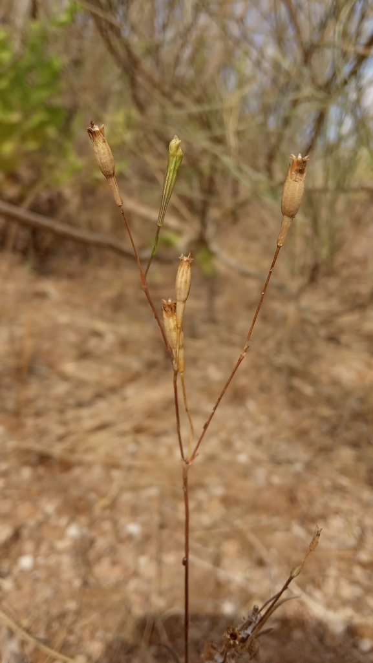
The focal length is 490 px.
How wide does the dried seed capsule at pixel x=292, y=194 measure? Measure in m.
0.003 m

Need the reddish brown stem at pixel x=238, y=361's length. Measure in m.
0.042 m

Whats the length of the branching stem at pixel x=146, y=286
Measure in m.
0.029 m

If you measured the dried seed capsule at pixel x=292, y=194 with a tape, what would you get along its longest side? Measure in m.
0.015 m

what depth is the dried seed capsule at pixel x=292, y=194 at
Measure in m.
0.077 m

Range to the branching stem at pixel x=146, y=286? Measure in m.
0.088 m

